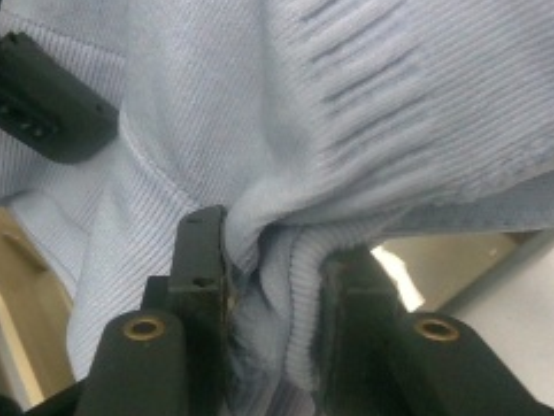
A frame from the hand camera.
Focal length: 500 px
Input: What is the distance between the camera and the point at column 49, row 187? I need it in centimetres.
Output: 14.8 cm
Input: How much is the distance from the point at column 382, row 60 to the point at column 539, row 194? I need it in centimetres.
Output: 4.0 cm
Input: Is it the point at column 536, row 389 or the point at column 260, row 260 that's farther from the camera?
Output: The point at column 536, row 389
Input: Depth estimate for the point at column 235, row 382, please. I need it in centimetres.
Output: 8.7 cm
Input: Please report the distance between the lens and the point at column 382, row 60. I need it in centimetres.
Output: 7.4 cm
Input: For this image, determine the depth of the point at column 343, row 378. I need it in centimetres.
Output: 8.0 cm
